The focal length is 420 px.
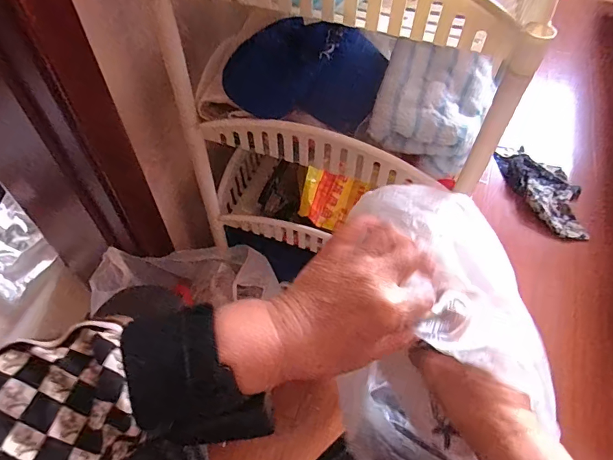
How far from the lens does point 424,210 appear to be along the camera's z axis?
381 mm

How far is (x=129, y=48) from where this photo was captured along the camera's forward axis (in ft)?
1.672

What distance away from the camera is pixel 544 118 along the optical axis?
5.268ft

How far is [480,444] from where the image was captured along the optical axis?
28.8cm

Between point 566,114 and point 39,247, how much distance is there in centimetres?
177.0

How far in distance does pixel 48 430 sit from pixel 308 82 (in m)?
0.456

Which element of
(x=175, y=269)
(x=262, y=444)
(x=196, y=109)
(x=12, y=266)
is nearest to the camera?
(x=196, y=109)

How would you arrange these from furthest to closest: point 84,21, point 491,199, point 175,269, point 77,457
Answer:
point 491,199, point 175,269, point 84,21, point 77,457

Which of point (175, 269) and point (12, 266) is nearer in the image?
point (175, 269)

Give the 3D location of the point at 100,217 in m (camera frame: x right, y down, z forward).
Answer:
(-0.306, -0.019, 0.628)

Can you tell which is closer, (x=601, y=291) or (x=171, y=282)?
(x=171, y=282)

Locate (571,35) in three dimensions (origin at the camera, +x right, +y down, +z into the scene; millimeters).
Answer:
(1086, -799, 1741)

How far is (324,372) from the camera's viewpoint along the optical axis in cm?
28.5

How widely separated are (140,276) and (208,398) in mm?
473

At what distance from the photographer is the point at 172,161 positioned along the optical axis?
2.297 feet

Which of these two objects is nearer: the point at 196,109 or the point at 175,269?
the point at 196,109

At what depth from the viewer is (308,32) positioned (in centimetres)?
53.0

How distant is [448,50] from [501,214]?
80.3 cm

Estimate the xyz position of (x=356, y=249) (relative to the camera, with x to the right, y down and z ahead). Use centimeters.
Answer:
(3.6, 1.4, 30.6)

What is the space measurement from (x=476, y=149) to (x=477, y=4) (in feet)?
0.472

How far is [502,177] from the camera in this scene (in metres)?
1.254

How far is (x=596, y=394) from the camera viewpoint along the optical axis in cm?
90.6

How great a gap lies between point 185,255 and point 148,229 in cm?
9.1
